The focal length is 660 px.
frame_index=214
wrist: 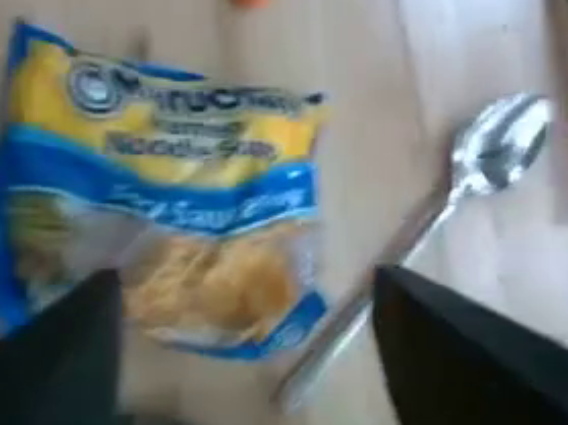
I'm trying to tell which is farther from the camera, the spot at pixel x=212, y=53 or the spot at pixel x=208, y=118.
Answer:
spot at pixel x=212, y=53
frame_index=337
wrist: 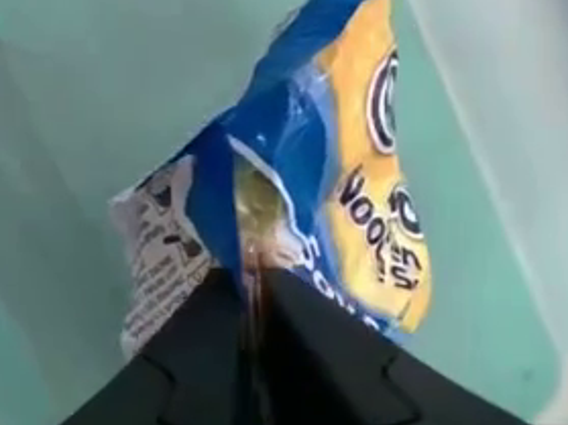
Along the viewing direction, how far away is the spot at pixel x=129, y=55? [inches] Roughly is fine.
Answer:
8
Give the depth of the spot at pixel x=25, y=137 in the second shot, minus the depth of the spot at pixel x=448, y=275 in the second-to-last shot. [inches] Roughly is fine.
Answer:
-6
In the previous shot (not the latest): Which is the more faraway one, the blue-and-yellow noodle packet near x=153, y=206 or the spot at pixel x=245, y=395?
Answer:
spot at pixel x=245, y=395
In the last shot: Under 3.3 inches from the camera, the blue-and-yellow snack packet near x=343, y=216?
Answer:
No
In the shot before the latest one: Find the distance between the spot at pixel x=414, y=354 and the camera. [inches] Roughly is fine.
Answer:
4
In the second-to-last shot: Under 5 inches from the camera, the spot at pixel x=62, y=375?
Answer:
Yes
